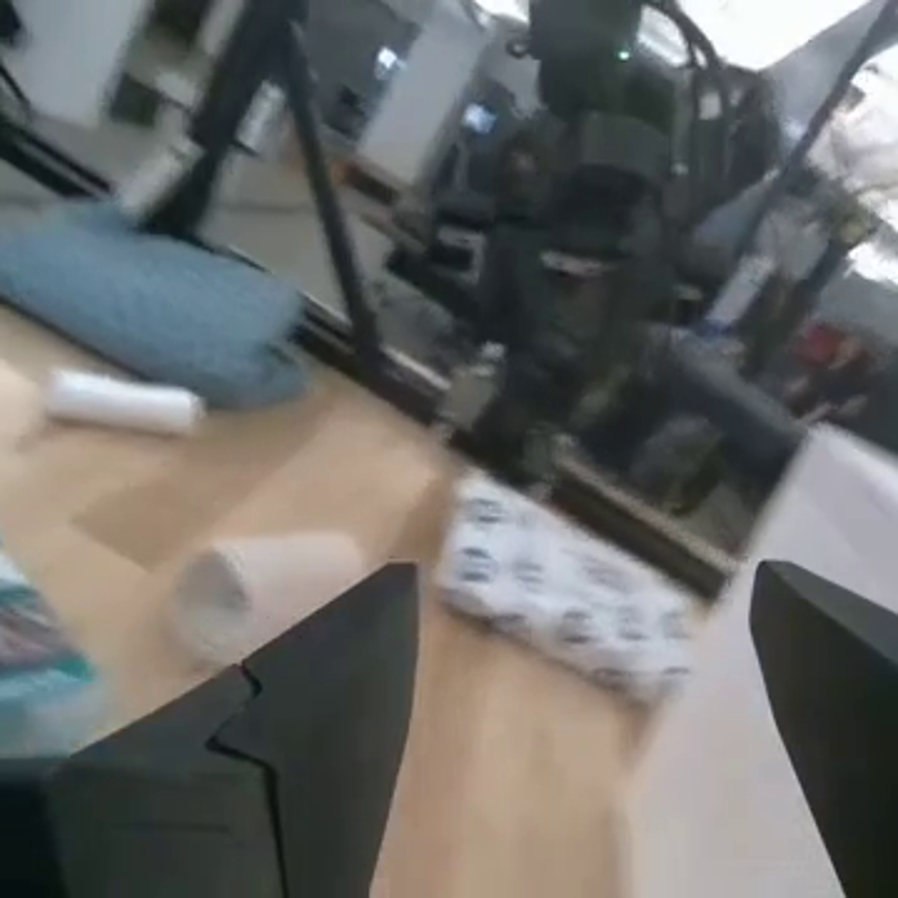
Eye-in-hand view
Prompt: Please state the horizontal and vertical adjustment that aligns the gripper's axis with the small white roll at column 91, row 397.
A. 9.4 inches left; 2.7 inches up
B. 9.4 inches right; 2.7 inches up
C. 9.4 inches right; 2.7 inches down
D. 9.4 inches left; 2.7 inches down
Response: D.

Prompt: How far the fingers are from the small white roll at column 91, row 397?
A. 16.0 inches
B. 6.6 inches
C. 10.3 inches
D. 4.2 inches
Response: A.

